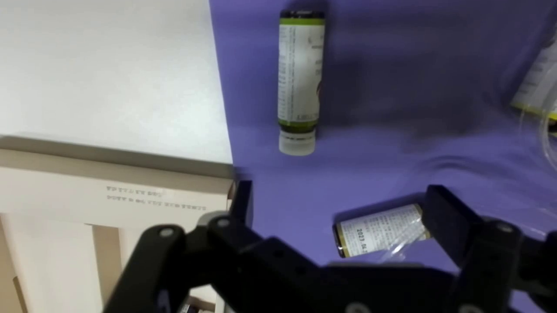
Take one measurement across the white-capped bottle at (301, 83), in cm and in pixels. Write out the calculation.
Actual size ≈ 2.3 cm
Opposite edges: (277, 82), (319, 84)
Size in the image = √((319 - 277)² + (84 - 82)²) = 42 px
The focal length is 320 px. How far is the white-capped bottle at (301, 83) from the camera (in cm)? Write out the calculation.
Depth = focal length × actual size / size in the image = 320 × 2.3 / 42 = 17.5 cm
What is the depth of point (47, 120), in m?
0.211
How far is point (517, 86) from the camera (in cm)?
19.0
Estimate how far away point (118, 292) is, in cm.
8.2
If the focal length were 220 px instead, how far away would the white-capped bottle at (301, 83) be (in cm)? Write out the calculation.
Depth = focal length × actual size / size in the image = 220 × 2.3 / 42 = 12.0 cm
